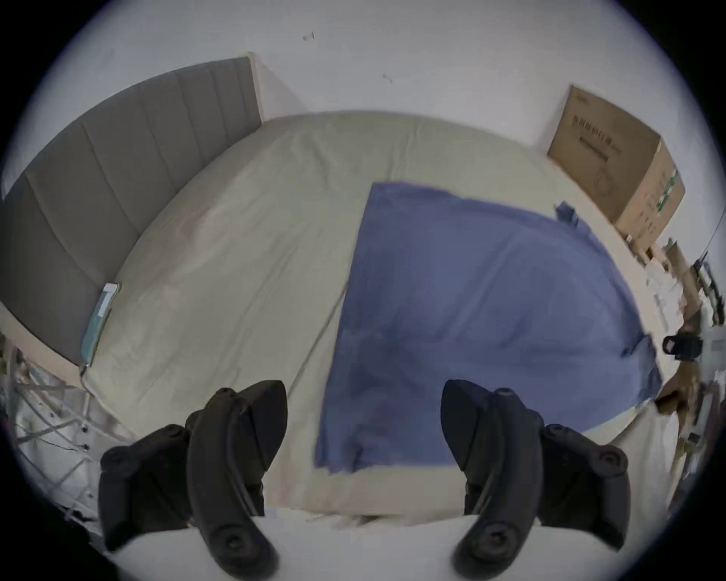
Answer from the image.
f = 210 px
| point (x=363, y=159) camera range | 15.7 inches. |
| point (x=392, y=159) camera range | 15.9 inches. |
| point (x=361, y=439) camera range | 5.9 inches. |
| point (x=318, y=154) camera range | 16.6 inches. |
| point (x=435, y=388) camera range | 6.8 inches. |
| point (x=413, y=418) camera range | 6.2 inches. |
